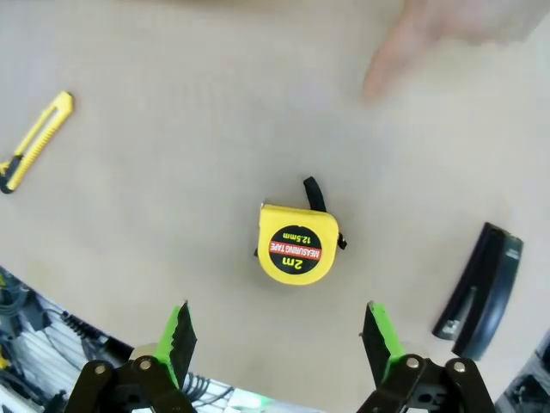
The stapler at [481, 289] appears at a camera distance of 8.6 in.
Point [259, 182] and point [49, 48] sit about 10.1 in from each other.
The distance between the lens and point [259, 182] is 9.5 in.
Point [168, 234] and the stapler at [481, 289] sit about 10.7 in from each other.
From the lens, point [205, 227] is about 9.9 in away.
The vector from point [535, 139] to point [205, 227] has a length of 12.5 in.
